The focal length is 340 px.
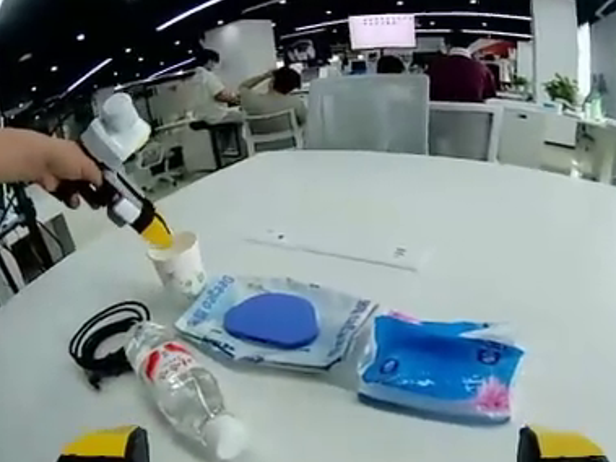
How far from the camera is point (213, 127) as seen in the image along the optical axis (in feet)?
11.38

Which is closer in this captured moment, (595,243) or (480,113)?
(595,243)

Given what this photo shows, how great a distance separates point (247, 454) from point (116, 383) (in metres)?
0.19

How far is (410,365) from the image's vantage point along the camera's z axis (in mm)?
274

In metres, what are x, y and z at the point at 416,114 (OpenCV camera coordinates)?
(0.355, -0.398, 1.073)

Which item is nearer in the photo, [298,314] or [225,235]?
[298,314]

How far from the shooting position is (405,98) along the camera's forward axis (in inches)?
42.71

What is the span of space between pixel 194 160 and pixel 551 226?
14.979 feet

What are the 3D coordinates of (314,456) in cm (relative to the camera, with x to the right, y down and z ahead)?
(0.4, 18.0, 23.6)

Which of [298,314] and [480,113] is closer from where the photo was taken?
[298,314]

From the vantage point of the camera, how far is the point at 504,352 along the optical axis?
248 mm

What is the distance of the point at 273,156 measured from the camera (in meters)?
1.22

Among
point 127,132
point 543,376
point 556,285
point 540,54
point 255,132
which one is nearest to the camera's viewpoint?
point 543,376

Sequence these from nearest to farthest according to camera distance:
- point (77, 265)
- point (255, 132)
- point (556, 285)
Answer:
point (556, 285) < point (77, 265) < point (255, 132)

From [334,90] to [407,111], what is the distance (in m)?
0.29

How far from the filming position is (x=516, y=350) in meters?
0.24

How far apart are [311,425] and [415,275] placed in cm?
25.2

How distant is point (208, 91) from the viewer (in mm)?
3315

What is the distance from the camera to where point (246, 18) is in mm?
5058

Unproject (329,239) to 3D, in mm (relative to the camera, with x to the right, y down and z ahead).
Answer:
(34, 14, 557)

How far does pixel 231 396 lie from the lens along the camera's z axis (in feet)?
0.99

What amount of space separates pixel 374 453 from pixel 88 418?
0.30m

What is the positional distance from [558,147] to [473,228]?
15.505 ft
